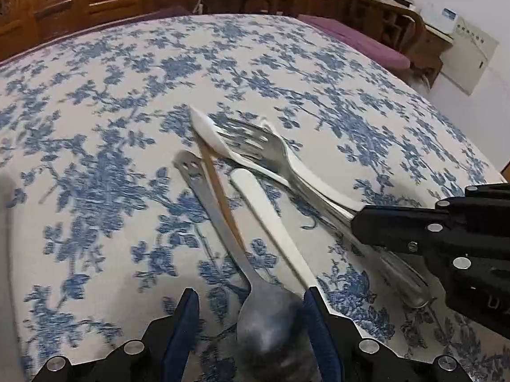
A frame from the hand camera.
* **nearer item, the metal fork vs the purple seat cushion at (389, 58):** the metal fork
